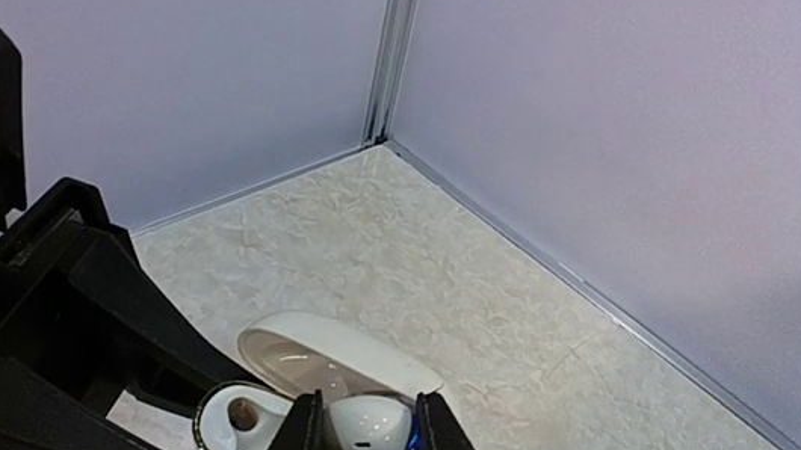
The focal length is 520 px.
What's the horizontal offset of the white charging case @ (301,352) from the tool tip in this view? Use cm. Left by 1.4 centimeters
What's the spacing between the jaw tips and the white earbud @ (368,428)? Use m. Around 0.010 meters
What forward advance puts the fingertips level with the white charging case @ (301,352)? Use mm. Around 12 millimeters
